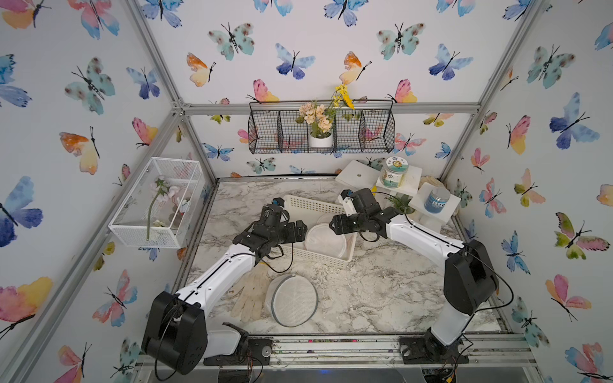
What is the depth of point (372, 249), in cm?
99.0
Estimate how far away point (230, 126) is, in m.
1.028
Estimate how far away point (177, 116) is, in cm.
93.2
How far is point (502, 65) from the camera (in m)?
0.826
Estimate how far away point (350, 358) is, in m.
0.743
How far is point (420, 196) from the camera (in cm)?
96.5
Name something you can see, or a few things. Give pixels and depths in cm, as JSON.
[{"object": "white mesh laundry bag", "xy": [295, 300], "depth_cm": 80.8}, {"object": "white pot with flowers", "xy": [320, 117], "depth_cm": 82.4}, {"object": "blue granule jar", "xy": [435, 201], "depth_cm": 85.9}, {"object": "pink artificial rose", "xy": [161, 190], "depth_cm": 75.8}, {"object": "green lidded glass jar", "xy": [393, 174], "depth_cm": 84.1}]
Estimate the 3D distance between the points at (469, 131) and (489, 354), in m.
0.828
